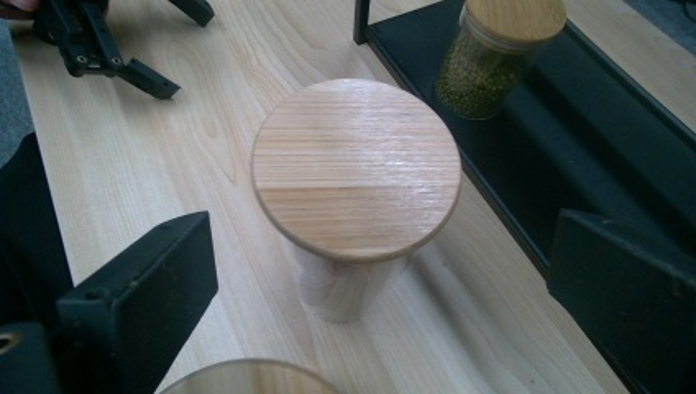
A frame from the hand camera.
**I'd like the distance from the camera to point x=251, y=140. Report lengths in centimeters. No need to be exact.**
Maybe 34 centimeters.

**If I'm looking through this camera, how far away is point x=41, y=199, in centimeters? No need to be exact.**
Its depth is about 33 centimeters.

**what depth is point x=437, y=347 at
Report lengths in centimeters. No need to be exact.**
It's about 26 centimeters away.

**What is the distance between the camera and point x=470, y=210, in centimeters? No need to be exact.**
Depth: 32 centimeters.

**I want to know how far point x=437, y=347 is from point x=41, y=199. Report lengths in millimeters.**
Best guess: 370 millimeters.

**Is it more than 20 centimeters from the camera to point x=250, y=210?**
yep

